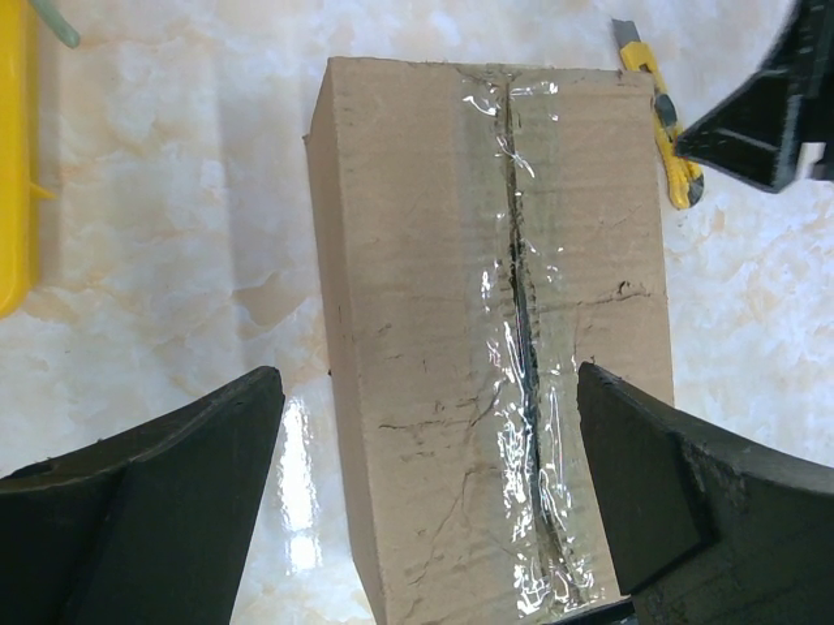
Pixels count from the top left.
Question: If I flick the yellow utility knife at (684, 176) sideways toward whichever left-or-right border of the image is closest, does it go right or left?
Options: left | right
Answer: right

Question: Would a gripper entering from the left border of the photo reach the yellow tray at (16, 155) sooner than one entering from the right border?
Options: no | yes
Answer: yes

